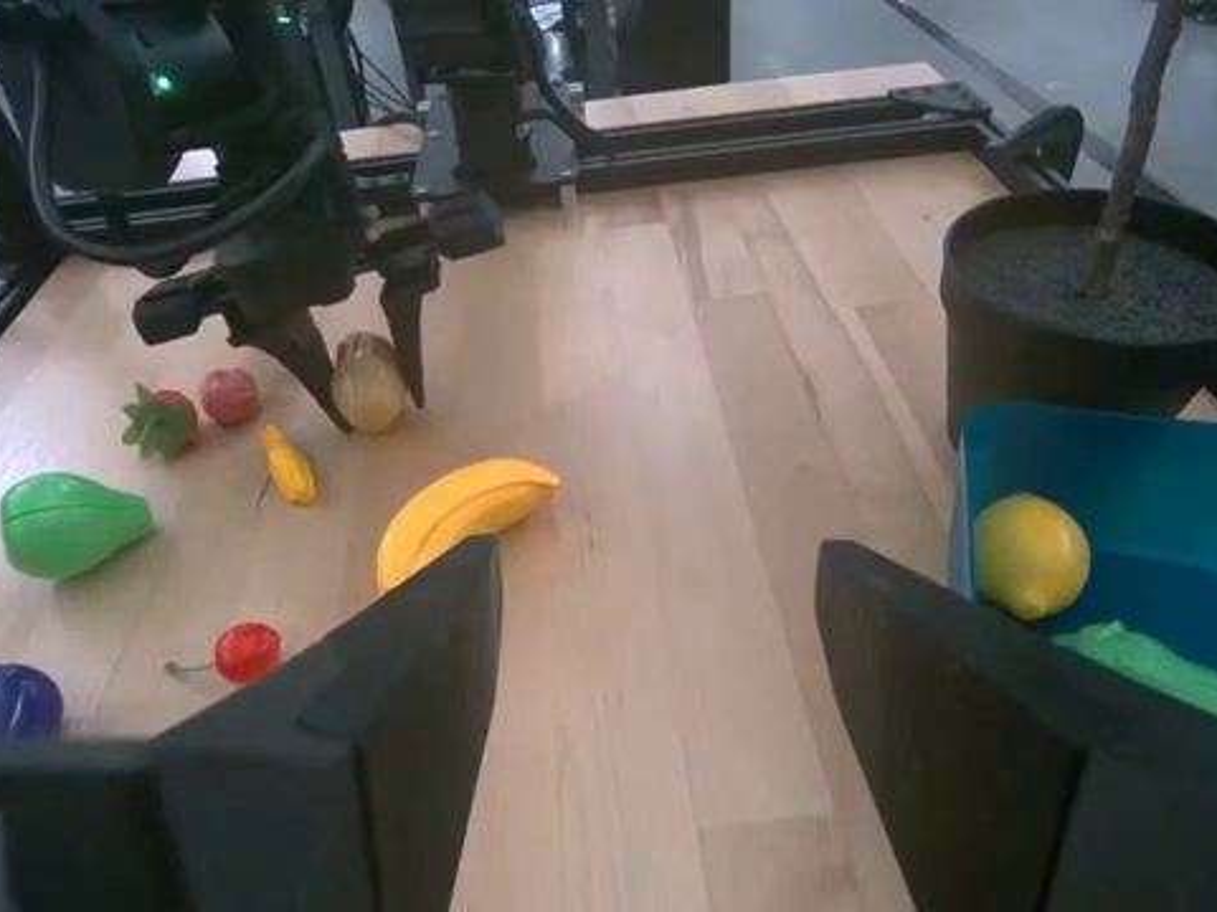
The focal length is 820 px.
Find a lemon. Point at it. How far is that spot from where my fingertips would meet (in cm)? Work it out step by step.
Where the fingertips would meet: at (667, 590), depth ≈ 10.9 cm
Lemon: at (1033, 556), depth ≈ 30.0 cm
Ahead = object depth − fingertip depth = 30.0 − 10.9 = 19.1 cm
Right of the fingertips ≈ 15.3 cm
Down from the fingertips ≈ 2.0 cm
Distance = √(ahead² + right² + down²) = √(19.1² + 15.3² + 2.0²) = 24.6 cm
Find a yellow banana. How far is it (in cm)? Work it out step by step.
Position in the image: (493, 492)
Opposite edges: (378, 552), (541, 469)
Span in pixels = √((541 − 378)² + (552 − 469)²) = 183 px
Physical span ≈ 8.1 cm
Distance from the camera = focal length × physical span / span in pixels = 820 × 8.1 / 183 = 36.3 cm
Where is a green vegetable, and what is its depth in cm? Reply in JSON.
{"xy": [1116, 644], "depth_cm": 27.9}
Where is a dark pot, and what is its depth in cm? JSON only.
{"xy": [1015, 358], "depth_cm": 32.1}
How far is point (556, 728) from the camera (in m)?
0.311
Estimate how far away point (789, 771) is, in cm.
29.0
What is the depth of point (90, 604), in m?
0.378
